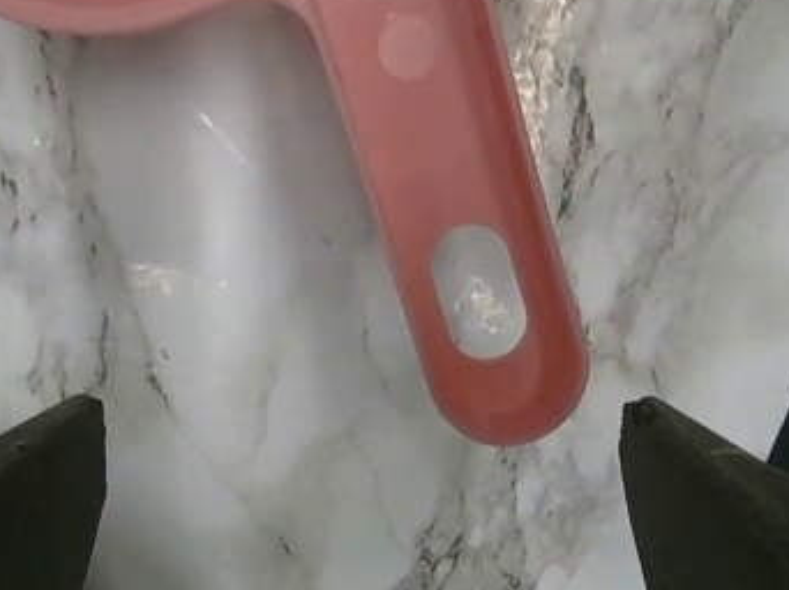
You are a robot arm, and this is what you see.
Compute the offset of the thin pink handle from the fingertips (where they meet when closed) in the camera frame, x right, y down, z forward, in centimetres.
(0.7, -6.1, -1.9)
